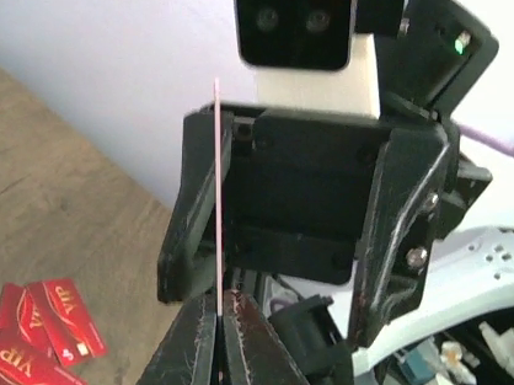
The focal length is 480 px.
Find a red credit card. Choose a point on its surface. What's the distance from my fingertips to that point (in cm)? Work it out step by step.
Where the fingertips would meet: pixel (219, 323), depth ≈ 9.5 cm
Red credit card: pixel (73, 335), depth ≈ 43.7 cm
Forward = object depth − fingertip depth = 43.7 − 9.5 = 34.2 cm
Right of the fingertips ≈ -13.1 cm
Down from the fingertips ≈ 13.6 cm
Straight-line distance = √(forward² + right² + down²) = √(34.2² + (-13.1)² + 13.6²) = 39.1 cm
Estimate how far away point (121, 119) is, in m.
0.762
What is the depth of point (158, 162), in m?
0.772
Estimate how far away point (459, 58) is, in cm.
23.4
